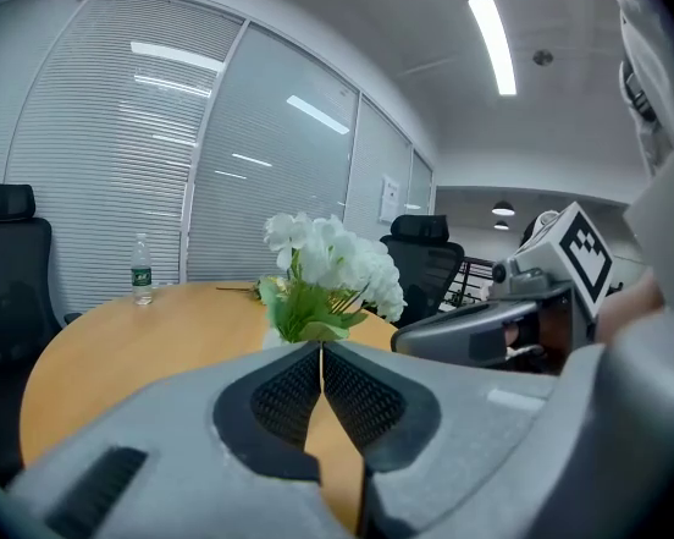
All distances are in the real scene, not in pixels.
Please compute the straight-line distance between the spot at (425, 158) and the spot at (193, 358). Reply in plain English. I'd say 335.5 centimeters.
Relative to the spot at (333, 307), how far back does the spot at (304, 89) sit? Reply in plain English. The gap is 76.2 centimeters.
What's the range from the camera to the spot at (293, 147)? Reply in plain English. The camera is 100.4 centimeters from the spot at (293, 147).
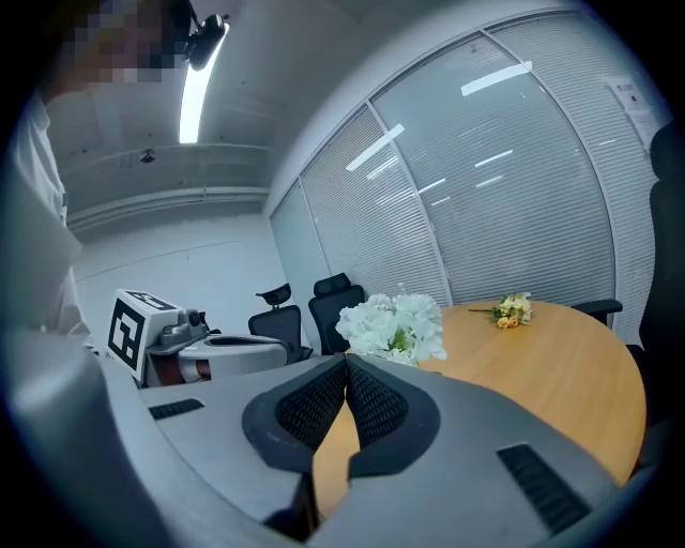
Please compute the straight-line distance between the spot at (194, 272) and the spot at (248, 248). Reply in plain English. I'd say 87.5 centimeters.
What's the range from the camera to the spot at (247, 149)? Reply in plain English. The camera is 195.6 centimeters from the spot at (247, 149).
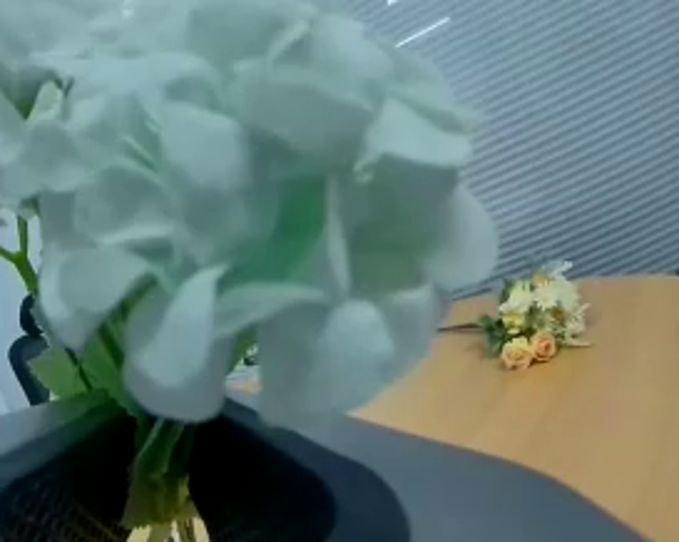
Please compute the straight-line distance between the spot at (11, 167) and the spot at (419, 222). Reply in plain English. I'd say 8.0 centimeters.
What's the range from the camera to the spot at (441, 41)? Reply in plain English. The camera is 82.4 centimeters from the spot at (441, 41).
